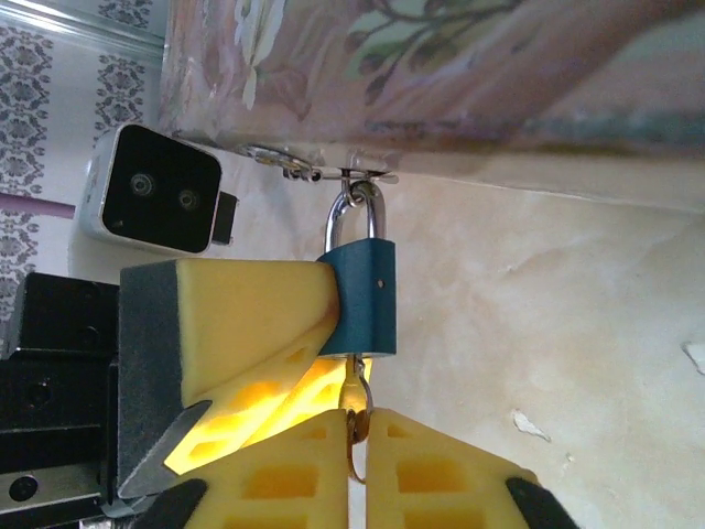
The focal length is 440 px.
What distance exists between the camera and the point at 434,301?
16.1 cm

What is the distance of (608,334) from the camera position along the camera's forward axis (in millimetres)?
108

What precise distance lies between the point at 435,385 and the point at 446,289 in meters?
0.035

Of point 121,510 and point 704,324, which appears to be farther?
point 121,510

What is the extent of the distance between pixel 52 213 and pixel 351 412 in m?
0.731

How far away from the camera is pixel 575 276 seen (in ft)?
0.381

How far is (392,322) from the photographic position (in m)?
0.097

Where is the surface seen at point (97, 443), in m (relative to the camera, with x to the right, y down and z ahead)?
(-0.076, 0.052, 0.127)

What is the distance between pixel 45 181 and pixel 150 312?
2.320ft

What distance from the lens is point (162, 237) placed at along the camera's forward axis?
0.525 feet

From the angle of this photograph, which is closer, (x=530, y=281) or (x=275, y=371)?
(x=275, y=371)

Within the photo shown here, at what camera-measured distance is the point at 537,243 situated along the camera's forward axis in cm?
12.6

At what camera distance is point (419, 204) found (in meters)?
0.171

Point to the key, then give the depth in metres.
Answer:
(355,386), 0.099 metres

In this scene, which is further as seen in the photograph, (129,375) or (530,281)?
(530,281)

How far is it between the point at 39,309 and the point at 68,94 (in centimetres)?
73.1

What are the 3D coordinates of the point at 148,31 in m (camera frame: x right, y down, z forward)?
(-0.348, -0.405, 0.730)

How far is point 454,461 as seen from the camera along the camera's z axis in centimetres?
7.0

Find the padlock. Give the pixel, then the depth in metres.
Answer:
(361,295), 0.094 metres
